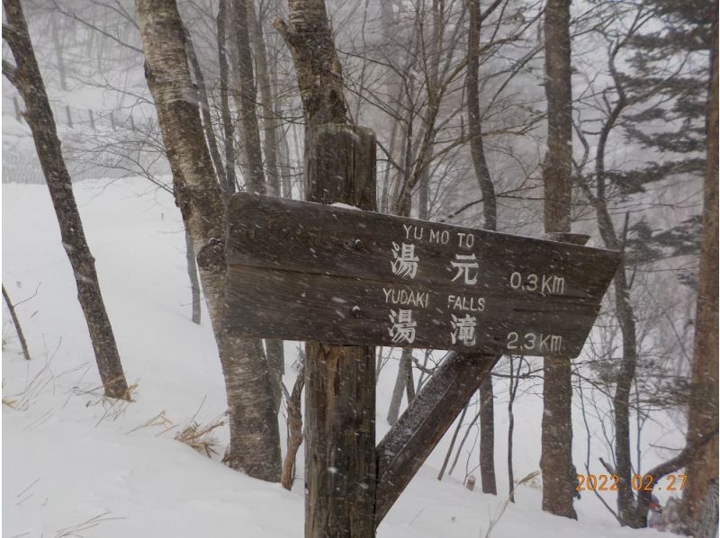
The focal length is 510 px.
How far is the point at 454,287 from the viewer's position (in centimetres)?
171

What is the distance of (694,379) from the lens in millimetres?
6875

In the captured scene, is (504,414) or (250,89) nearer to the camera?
(250,89)

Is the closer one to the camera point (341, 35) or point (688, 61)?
point (688, 61)

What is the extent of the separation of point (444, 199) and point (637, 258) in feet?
13.7

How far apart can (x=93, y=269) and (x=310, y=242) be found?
4.23m

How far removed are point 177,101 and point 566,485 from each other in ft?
19.6

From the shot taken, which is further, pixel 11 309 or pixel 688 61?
pixel 688 61

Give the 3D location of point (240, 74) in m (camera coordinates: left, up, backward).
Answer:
(1.51, 2.46, -6.39)

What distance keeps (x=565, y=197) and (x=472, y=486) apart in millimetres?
3982

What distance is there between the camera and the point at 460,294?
172 centimetres

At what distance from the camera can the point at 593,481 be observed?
402 inches

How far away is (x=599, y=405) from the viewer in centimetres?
1922

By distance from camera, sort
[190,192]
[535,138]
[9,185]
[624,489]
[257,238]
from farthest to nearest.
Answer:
1. [9,185]
2. [624,489]
3. [535,138]
4. [190,192]
5. [257,238]

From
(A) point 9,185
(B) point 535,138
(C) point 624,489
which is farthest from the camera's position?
(A) point 9,185

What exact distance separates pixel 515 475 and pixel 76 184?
1983 centimetres

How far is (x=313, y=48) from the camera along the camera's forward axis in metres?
2.94

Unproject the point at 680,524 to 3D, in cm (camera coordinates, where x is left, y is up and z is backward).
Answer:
(-439, -349, -692)

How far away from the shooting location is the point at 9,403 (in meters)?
3.94

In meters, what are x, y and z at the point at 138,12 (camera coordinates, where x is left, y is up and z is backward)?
(1.56, 1.81, -3.56)

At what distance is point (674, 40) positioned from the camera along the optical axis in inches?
331

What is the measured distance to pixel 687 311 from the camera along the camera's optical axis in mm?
17109

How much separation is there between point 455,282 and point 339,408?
0.57 meters
